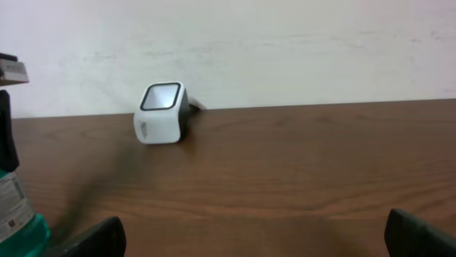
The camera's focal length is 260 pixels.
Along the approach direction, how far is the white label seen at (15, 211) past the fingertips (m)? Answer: ~0.139 meters
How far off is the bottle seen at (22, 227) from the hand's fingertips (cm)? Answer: ~30.4 centimeters
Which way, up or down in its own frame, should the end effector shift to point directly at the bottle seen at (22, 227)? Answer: down
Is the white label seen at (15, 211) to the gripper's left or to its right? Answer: left
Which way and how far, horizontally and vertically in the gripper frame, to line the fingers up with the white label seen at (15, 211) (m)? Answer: left by 0.243 meters, down by 0.104 meters
